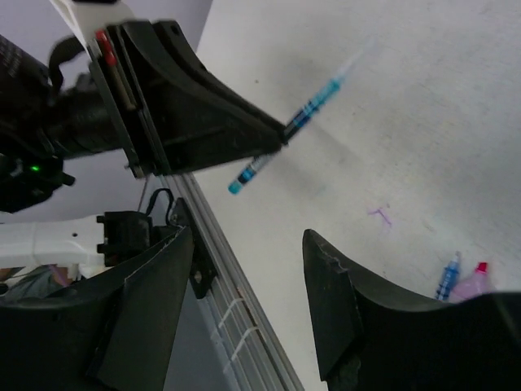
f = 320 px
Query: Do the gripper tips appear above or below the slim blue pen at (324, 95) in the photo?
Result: In the photo, the gripper tips are below the slim blue pen at (324, 95).
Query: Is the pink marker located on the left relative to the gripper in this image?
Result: No.
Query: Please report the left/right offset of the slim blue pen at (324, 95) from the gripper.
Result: The lateral move that lines the hand up with the slim blue pen at (324, 95) is 4.3 centimeters to the right.
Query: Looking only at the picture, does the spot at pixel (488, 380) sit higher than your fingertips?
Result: No.
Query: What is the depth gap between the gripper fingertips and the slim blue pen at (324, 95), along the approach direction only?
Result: The fingertips would come level with the slim blue pen at (324, 95) after a forward move of 8.4 centimeters.
